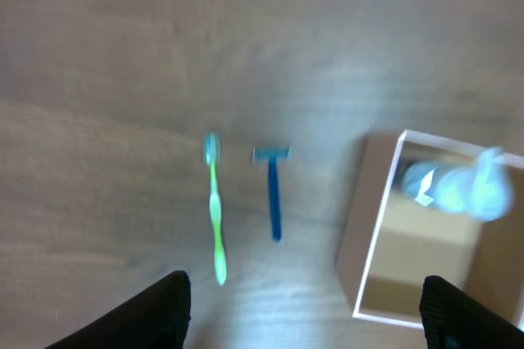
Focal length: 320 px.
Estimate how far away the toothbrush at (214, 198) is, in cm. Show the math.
Physical size ≈ 19.0 cm
Edge pixels: (211, 133), (219, 284)
Size in pixels = sqrt((219 - 211)^2 + (284 - 133)^2) = 151 px
Depth = focal length * physical size / size in pixels = 320 * 19.0 / 151 = 40.3 cm
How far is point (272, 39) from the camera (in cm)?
36.9
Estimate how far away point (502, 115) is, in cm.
40.9
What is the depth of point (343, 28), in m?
0.375
